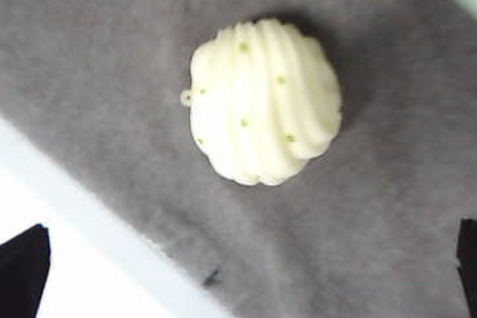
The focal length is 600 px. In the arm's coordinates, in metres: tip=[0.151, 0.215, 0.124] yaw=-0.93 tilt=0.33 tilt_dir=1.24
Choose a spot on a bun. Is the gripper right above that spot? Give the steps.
Bun: at (266, 101)
Spot straight below the gripper: (299, 163)
Gap right in the picture ≈ -0.010 m
Gap up in the picture ≈ 0.021 m
Picture right, in the arm's axes = (cos(yaw), sin(yaw)) = (cos(-0.93), sin(-0.93)) = (0.598, -0.802)
Picture up, in the arm's axes = (-sin(yaw), cos(yaw)) = (0.802, 0.598)
Move = gap right × picture right + gap up × picture up = -0.010 × (0.598, -0.802) + 0.021 × (0.802, 0.598) = (0.011, 0.021) m
New position = tip + move = (0.151, 0.215) + (0.011, 0.021) = (0.162, 0.236) m
Length of the move = √(0.011² + 0.021²) = 0.024 m
Lined up (within 0.02 m)? 0.024 ≥ 0.02, so no
